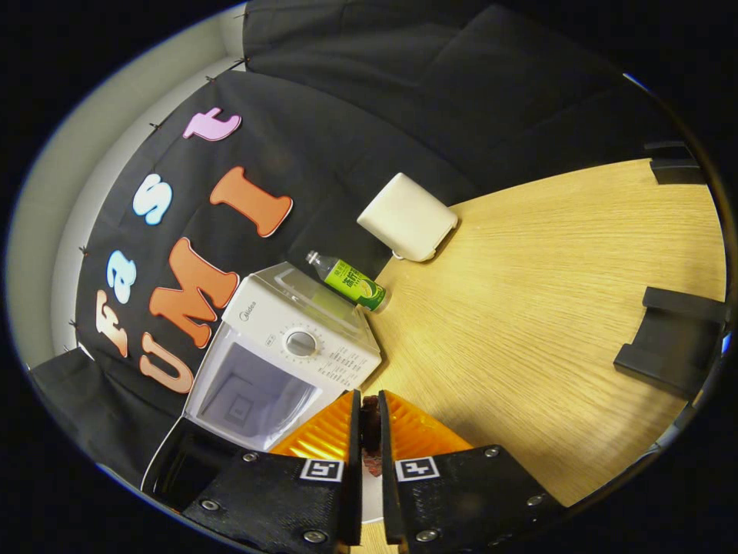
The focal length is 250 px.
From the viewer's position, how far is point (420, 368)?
0.259 m

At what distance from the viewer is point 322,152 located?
739mm

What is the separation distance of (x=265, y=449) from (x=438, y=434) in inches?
20.78

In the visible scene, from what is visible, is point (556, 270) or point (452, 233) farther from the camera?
point (452, 233)

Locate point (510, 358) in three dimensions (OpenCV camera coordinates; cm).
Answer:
(10.9, 6.9, 15.8)

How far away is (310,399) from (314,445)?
34.7 centimetres

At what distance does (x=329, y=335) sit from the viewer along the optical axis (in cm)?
30.9

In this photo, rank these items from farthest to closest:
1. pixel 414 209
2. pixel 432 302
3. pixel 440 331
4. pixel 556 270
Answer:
1. pixel 414 209
2. pixel 432 302
3. pixel 440 331
4. pixel 556 270

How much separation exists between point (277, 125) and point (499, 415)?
1.034m

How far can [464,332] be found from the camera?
23.3 cm

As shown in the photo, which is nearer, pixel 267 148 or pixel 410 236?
pixel 410 236

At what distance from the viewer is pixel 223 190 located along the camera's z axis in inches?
28.20

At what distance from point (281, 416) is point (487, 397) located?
0.501 meters

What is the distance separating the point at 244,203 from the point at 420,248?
2.102 feet

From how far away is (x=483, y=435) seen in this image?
0.125 meters

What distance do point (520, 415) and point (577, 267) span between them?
0.433 ft

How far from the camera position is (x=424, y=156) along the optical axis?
29.92 inches

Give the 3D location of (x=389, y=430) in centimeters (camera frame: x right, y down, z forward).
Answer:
(0.9, 7.5, 8.8)

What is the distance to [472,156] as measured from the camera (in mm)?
689

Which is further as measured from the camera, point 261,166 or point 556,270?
point 261,166

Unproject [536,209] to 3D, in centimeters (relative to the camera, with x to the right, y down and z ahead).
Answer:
(20.0, -9.2, 23.6)

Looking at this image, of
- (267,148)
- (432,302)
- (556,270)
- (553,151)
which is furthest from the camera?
(267,148)

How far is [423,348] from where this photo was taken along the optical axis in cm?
28.3
